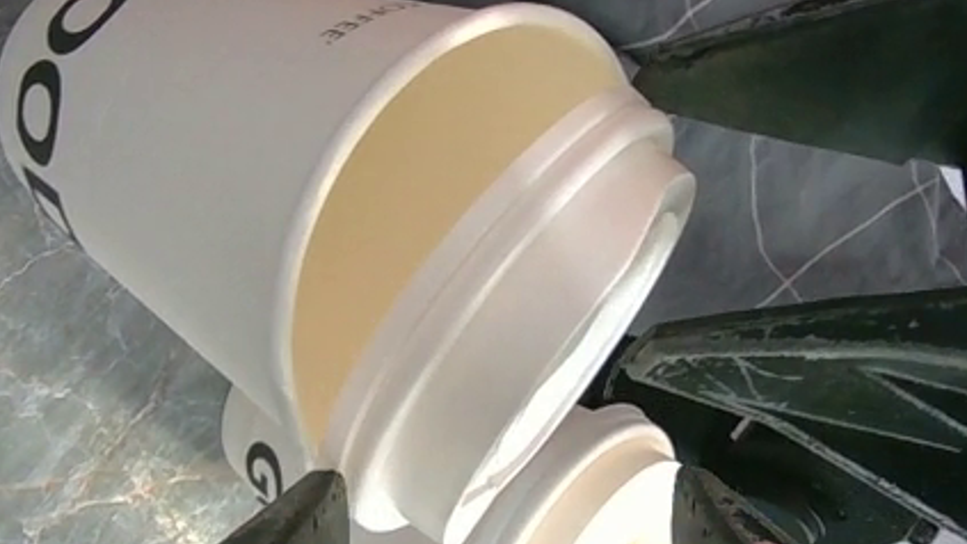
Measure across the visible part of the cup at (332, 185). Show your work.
Real size ~ 7.4 cm
Edge pixels: (183, 336), (512, 5)
Size in the image = sqrt((512 - 183)**2 + (336 - 5)**2) = 467 px
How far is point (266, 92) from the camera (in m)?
0.148
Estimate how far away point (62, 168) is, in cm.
18.2
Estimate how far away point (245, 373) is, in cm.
15.6
